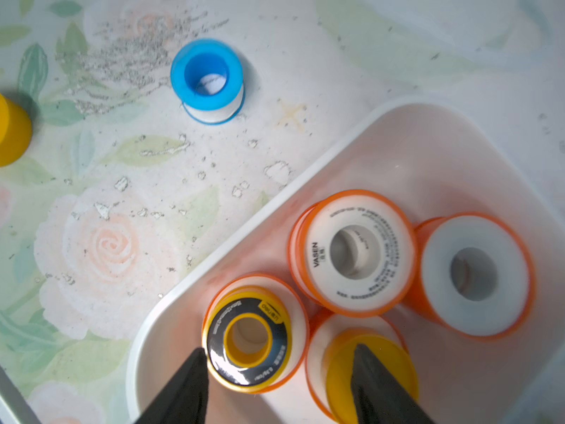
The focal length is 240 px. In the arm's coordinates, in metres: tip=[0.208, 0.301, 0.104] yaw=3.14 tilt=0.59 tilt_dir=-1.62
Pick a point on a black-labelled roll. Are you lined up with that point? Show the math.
Black-labelled roll: at (248, 334)
Where the gripper would land: (272, 321)
Error right in the image ≈ -0.016 m
Error up in the image ≈ -0.010 m
Image right, in the arm's axes = (cos(yaw), sin(yaw)) = (cos(3.14), sin(3.14)) = (-1.000, 0.002)
Image up, in the arm's axes = (-sin(yaw), cos(yaw)) = (-0.002, -1.000)
Move = error right × image right + error up × image up = -0.016 × (-1.000, 0.002) + (-0.010) × (-0.002, -1.000) = (0.016, 0.010) m
New position = tip + move = (0.208, 0.301) + (0.016, 0.010) = (0.224, 0.311) m
Length of the move = √(0.016² + 0.010²) = 0.019 m
Lined up (within 0.02 m)? 0.019 < 0.02, so yes
